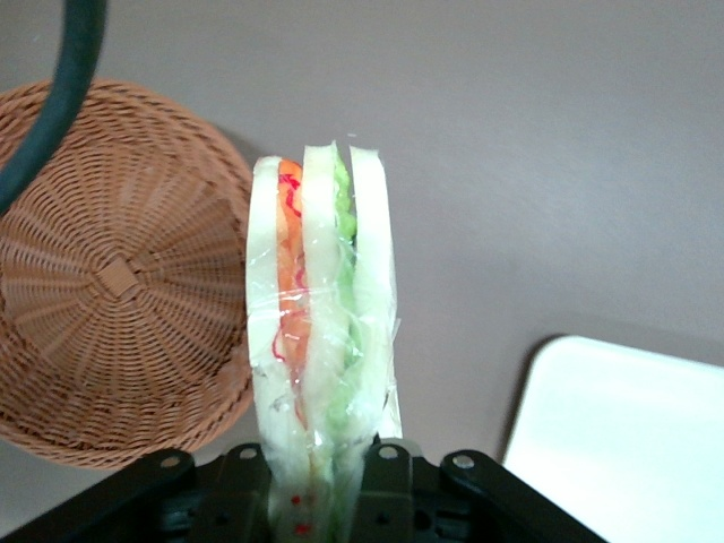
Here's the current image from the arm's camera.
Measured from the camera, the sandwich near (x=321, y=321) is 137 millimeters away.
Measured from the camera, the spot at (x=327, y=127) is 353 millimeters away.
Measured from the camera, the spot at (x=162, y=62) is 349 millimeters away.
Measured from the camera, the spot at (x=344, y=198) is 160 millimeters away.
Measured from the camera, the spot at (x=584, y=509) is 391 millimeters away.
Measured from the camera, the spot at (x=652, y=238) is 358 millimeters away.
